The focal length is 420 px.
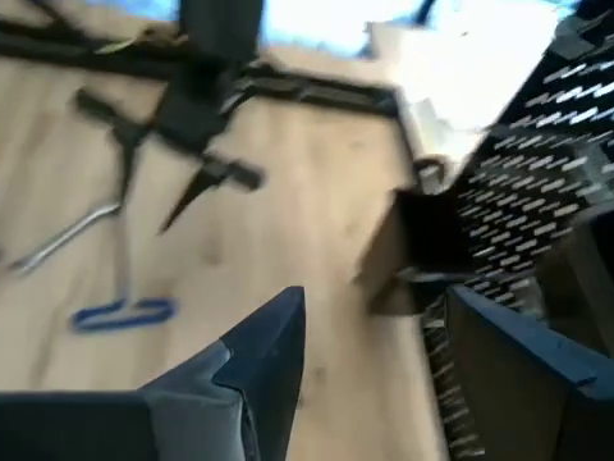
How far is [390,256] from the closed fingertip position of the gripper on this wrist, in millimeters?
318

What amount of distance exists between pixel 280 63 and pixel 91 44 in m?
0.316

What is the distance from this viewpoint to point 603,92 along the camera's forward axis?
0.279 meters

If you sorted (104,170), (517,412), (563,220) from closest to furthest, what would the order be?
(517,412)
(563,220)
(104,170)

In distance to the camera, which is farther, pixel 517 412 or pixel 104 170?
pixel 104 170

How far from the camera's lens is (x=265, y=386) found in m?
0.069

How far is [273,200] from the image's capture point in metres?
0.617

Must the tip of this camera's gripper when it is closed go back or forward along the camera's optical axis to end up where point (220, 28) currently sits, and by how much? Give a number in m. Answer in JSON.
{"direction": "forward", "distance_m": 0.236}

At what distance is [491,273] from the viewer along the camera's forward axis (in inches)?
15.36

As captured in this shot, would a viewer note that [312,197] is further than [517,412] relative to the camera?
Yes

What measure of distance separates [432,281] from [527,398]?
0.340 metres

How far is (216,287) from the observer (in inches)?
20.35

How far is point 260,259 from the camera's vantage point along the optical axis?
55.6 centimetres

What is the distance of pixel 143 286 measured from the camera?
0.497 metres

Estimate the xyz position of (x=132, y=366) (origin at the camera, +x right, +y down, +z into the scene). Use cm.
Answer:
(-18.1, 14.2, 44.4)

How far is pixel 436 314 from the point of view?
49.5 centimetres

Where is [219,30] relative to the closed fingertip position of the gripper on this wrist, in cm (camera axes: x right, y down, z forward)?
(-9.0, -18.3, 23.6)

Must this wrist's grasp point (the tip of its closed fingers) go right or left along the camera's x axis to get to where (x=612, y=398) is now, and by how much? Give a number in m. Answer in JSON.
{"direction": "right", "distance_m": 0.019}

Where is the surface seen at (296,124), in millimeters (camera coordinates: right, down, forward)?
(-17, -184, 728)

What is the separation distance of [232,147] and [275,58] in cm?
25.6

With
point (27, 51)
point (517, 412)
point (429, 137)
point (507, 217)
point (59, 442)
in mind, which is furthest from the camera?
point (429, 137)

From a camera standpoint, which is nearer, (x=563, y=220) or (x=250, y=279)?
(x=563, y=220)

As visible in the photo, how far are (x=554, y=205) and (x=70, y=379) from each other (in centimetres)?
47.7

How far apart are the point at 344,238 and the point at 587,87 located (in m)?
0.372

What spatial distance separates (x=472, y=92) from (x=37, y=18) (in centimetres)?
91.8

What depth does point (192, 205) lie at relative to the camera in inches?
22.78

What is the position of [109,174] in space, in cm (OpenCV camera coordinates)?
(-26.3, -7.4, 57.4)
